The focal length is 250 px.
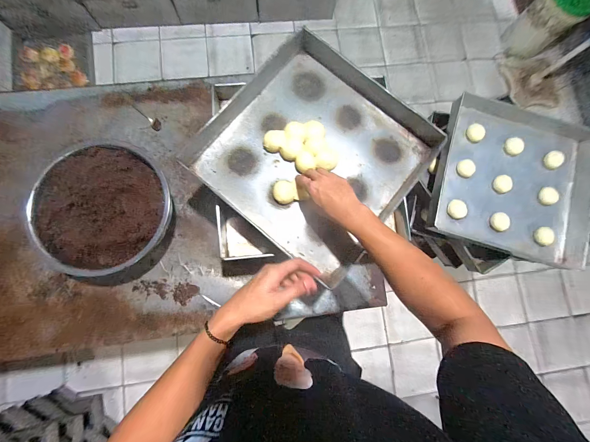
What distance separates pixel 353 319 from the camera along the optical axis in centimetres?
144.7

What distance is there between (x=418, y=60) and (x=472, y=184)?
1541 millimetres

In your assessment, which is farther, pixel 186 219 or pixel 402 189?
pixel 186 219

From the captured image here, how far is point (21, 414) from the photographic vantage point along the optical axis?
115.9cm

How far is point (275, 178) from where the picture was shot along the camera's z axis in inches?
24.07

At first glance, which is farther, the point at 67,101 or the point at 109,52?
the point at 109,52

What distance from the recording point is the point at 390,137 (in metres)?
0.64

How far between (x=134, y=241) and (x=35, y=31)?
74.37 inches

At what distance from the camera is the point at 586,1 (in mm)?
1449

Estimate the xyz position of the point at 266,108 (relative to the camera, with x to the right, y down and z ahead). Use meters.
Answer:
(-0.071, -0.283, 0.624)

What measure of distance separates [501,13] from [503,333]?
7.620 ft

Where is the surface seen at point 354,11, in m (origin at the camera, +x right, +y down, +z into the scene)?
(0.416, -1.464, 1.731)

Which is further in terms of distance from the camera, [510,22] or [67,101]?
[510,22]

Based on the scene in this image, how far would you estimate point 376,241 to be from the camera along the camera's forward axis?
1.437 feet

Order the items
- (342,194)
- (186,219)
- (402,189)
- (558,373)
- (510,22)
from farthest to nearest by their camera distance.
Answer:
1. (510,22)
2. (558,373)
3. (186,219)
4. (402,189)
5. (342,194)

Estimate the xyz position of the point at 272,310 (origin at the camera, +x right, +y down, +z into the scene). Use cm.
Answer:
(-3.4, 13.8, 37.9)

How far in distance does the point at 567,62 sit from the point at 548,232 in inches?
66.09

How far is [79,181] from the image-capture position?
66.5 cm

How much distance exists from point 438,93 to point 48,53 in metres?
2.65

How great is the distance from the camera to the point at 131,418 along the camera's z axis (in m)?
0.33

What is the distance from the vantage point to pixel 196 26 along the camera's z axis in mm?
1703

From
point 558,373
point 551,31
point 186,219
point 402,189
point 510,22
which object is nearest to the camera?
point 402,189

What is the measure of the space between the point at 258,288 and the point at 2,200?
1.08m
